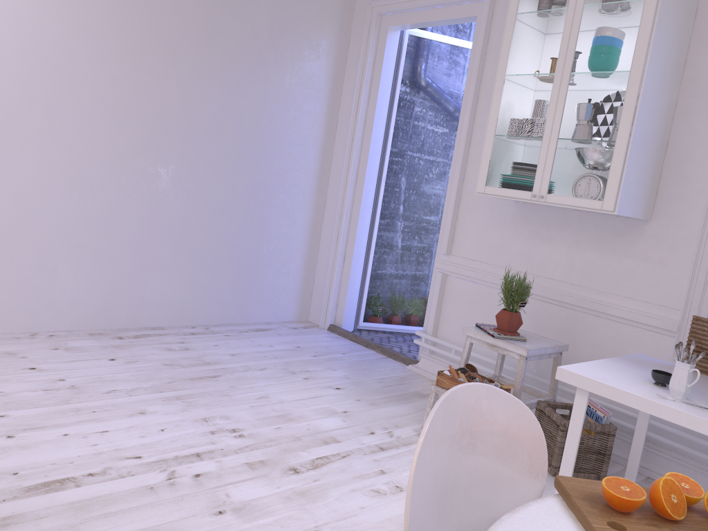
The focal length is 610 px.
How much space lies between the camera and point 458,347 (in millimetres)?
3910

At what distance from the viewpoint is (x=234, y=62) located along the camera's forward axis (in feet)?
14.0

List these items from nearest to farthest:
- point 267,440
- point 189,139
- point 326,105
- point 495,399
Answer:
point 495,399 < point 267,440 < point 189,139 < point 326,105

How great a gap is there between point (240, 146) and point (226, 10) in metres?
0.91

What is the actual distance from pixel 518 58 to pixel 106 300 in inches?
115

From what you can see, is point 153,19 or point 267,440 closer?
point 267,440

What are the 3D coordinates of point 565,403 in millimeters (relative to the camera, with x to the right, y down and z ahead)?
(1063, 694, 3087)

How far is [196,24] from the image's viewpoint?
13.2 feet

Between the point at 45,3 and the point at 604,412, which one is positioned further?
the point at 45,3

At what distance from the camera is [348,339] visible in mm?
4747

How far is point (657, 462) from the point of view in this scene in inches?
120

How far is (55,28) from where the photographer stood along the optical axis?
349 cm

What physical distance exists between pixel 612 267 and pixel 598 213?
30 centimetres

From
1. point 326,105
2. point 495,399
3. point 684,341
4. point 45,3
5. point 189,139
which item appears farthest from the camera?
point 326,105

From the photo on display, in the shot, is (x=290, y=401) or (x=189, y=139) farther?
(x=189, y=139)

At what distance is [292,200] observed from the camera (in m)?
4.81

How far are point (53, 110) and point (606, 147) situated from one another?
9.95ft

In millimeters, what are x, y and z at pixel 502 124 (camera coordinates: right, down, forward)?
(801, -760, 3313)

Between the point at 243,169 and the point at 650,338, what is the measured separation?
2887 millimetres

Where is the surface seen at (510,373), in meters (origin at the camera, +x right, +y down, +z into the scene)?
(0.94, 0.65, 3.69)

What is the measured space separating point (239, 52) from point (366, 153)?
3.90 ft

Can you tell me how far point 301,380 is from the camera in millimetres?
3633

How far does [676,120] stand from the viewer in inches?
119
